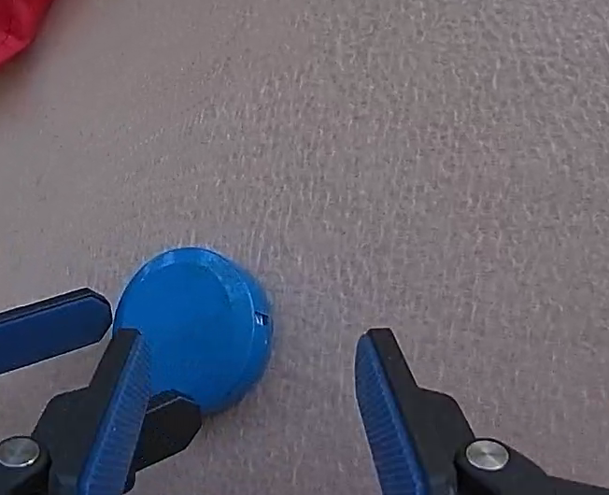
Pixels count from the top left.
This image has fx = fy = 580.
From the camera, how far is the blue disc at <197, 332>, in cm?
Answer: I'd estimate 15.8 centimetres.
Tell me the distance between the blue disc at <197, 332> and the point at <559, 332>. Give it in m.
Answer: About 0.097 metres, straight-line.
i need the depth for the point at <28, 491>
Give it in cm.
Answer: The depth is 7.1 centimetres.
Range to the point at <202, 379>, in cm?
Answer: The camera is 15.5 centimetres from the point at <202, 379>.
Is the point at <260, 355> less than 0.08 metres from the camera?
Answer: nope
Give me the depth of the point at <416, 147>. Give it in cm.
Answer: Somewhere near 16.4 centimetres.
